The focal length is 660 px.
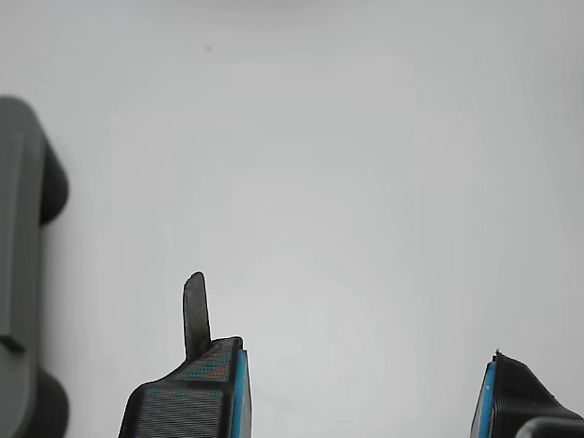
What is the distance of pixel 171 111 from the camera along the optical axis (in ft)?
1.114

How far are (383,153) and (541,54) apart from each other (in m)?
0.133

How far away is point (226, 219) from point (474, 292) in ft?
0.402

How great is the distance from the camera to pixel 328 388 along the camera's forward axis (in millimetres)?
275

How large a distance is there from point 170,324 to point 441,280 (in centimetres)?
12.7

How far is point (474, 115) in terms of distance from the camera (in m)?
0.340

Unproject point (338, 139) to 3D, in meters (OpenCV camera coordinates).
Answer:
(0.024, -0.040, 0.331)

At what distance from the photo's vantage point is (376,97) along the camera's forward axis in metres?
0.344

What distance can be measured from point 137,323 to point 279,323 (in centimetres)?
6.5

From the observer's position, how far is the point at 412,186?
0.319 m

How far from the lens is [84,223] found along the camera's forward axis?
1.017ft

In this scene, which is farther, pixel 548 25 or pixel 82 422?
pixel 548 25

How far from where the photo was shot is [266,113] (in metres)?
0.339

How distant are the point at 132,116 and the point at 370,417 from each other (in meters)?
0.199

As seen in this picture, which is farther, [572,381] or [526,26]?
[526,26]

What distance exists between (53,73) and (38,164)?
11.4 cm

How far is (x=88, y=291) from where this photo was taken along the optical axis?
11.58 inches

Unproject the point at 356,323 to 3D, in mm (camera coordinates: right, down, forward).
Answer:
(29, 47, 288)

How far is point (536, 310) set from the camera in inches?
11.40

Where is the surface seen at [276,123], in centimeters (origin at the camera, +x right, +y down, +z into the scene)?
(-0.8, -4.9, 33.6)
